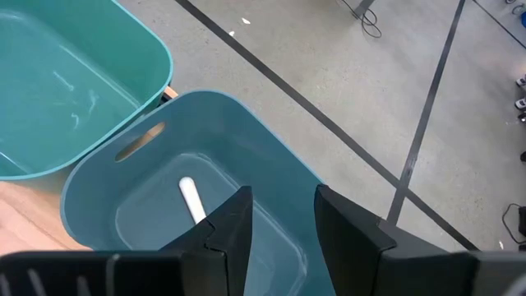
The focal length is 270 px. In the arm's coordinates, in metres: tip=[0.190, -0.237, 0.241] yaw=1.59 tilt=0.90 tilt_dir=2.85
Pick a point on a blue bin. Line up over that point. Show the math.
Blue bin: at (125, 213)
Where the gripper would land: (195, 255)
Offset right in the image ≈ -0.084 m
Offset up in the image ≈ 0.041 m
Image right, in the arm's axes = (cos(yaw), sin(yaw)) = (cos(1.59), sin(1.59)) = (-0.019, 1.000)
Image up, in the arm's axes = (-sin(yaw), cos(yaw)) = (-1.000, -0.019)
Move = offset right × image right + offset up × image up = -0.084 × (-0.019, 1.000) + 0.041 × (-1.000, -0.019) = (-0.039, -0.085) m
New position = tip + move = (0.190, -0.237) + (-0.039, -0.085) = (0.151, -0.322) m
Length of the move = √((-0.039)² + (-0.085)²) = 0.094 m
Lined up to begin with (within 0.02 m)? 0.094 ≥ 0.02, so no
